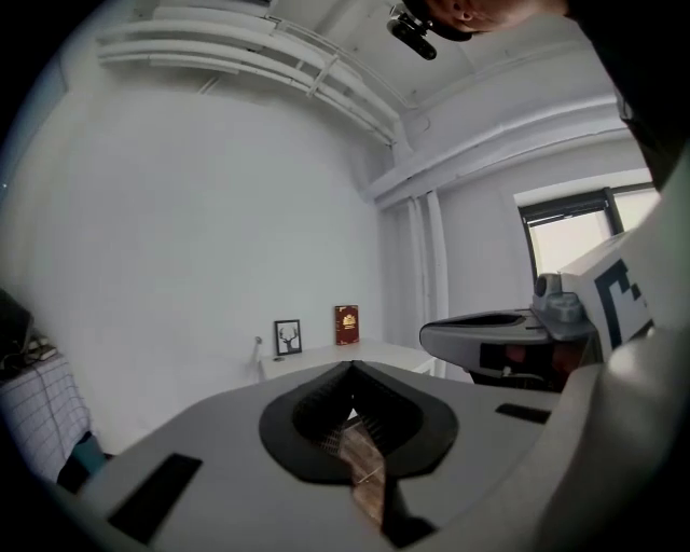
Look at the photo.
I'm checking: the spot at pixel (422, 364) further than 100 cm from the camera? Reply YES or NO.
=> NO
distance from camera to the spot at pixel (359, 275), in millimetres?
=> Looks like 1294 mm.
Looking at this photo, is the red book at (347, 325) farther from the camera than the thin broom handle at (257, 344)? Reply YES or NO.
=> YES
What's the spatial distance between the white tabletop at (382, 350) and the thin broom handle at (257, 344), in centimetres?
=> Just about 72.1 cm.
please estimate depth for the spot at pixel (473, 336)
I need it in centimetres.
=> Around 9.3 cm.
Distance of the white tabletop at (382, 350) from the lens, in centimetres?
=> Roughly 92.0 cm.
